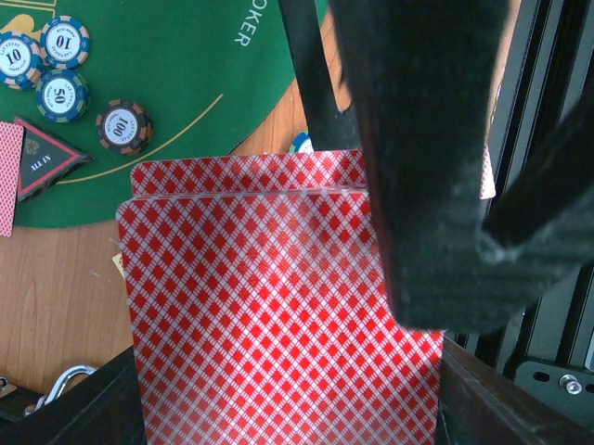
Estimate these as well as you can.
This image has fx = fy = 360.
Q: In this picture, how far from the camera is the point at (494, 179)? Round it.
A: ~27 centimetres
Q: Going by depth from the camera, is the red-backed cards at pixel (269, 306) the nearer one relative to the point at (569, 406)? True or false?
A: true
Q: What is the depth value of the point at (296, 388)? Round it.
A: ~8 centimetres
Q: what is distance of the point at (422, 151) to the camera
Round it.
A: ~3 centimetres
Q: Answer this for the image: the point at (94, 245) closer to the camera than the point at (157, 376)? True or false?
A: false
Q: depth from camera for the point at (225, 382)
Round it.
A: ~7 centimetres
